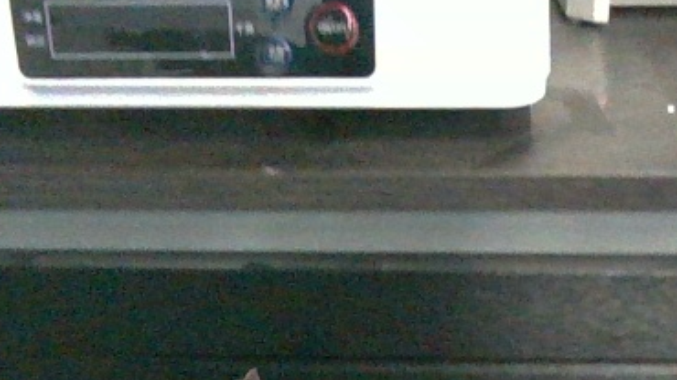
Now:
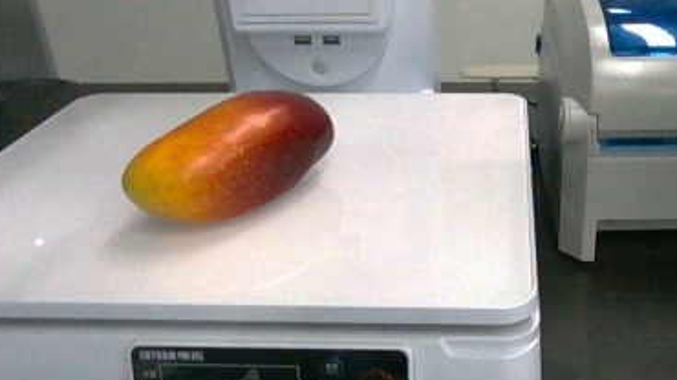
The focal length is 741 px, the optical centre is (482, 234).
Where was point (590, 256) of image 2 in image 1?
[603, 13]
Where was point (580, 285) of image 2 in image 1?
[593, 43]
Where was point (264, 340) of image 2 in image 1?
out of view
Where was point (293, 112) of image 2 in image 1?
out of view
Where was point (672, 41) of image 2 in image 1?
out of view
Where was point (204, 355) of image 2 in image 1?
out of view
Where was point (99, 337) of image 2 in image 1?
out of view
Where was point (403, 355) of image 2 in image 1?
out of view
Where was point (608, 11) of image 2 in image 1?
out of view
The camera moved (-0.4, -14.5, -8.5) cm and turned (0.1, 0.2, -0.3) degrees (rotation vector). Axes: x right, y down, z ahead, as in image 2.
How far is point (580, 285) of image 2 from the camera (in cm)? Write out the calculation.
Match in image 1: (593, 43)
Lens distortion: small
Without the rotation = (593, 43) rotated by (-0.1, -0.2, 0.3) degrees = (591, 45)
Disparity in y = 45 − 285 = -240 px
Pixels from centre = 45 − 234 = -189 px
Depth = (focal length × move down − pixels from centre × move ahead) / disparity = (741 × (-14.5) − (-189) × (-8.5)) / (-240) = (-10744.5 − 1606.5) / (-240) = -12351 / (-240) = 51.5 cm
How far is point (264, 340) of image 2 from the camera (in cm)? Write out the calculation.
Match in image 1: out of view, so can't triangulate
Depth ≈ 34.4 cm
